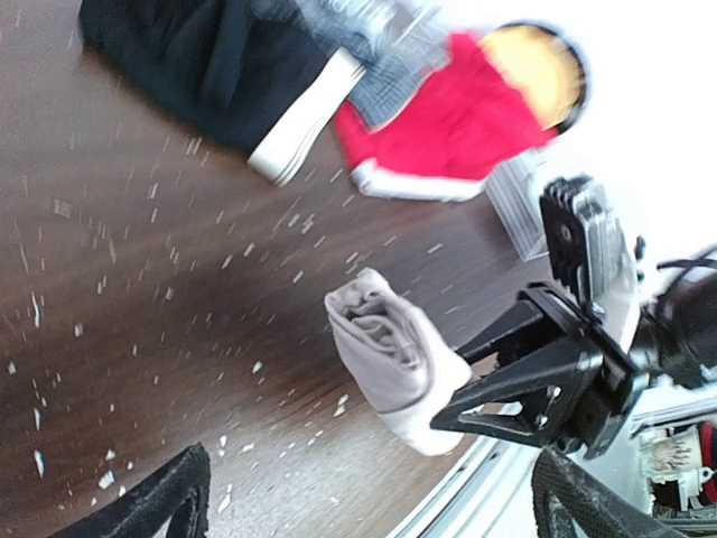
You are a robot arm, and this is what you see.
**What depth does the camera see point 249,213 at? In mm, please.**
Point 249,213 sits about 257 millimeters away.

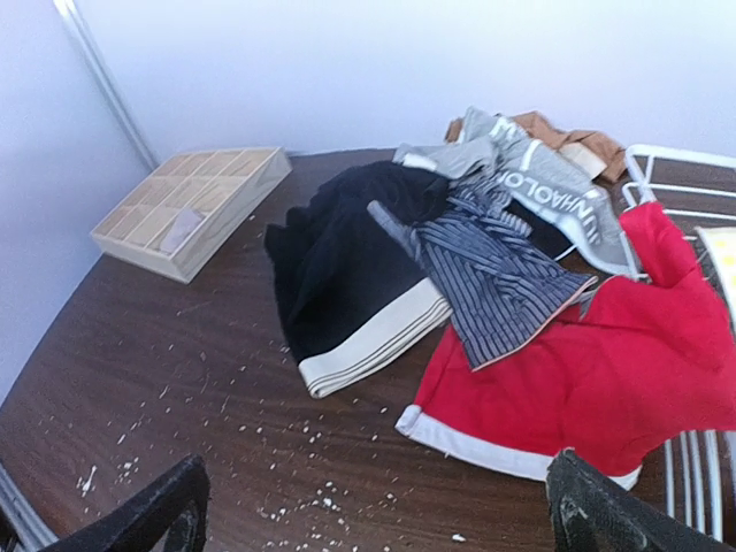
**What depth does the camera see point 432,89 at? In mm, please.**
Point 432,89 sits about 522 millimeters away.

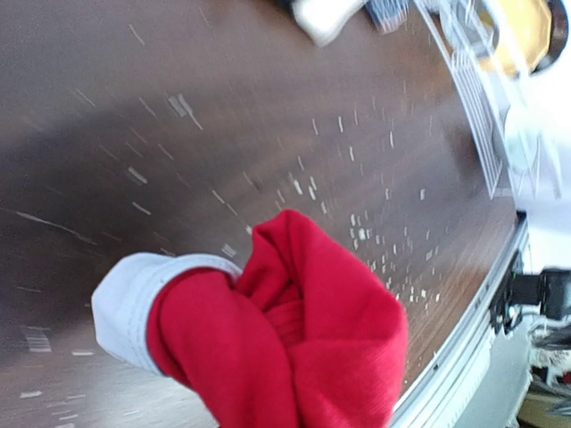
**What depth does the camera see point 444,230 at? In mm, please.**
Point 444,230 sits about 322 millimeters away.

